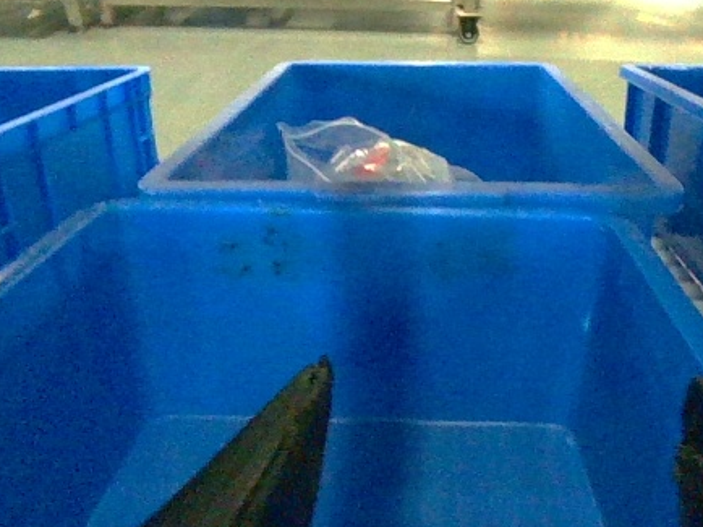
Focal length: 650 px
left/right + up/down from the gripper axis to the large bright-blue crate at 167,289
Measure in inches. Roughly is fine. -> left by 7in, down by 6in
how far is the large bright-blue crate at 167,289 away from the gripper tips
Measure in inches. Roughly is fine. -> 14in
